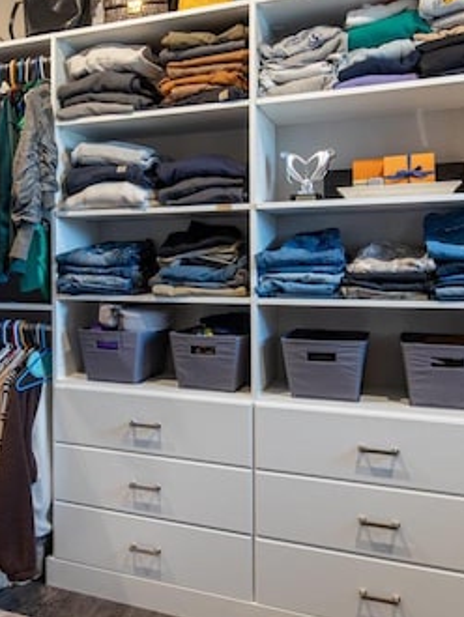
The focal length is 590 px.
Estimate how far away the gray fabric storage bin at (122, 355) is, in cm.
209.2
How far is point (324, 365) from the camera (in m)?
1.829
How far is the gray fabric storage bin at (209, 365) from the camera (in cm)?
197.3
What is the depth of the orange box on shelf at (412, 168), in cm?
181.1
